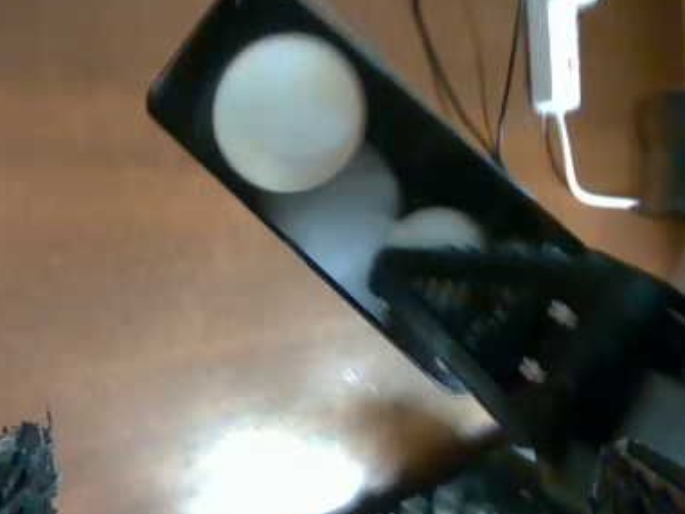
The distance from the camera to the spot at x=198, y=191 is 371 mm.
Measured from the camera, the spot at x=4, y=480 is 80 mm away.
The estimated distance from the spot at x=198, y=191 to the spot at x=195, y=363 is 110 mm.
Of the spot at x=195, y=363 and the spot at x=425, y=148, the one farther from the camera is the spot at x=195, y=363.
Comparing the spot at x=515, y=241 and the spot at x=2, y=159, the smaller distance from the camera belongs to the spot at x=515, y=241.
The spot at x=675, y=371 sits 166 mm from the camera.
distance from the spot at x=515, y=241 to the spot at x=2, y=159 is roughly 259 mm
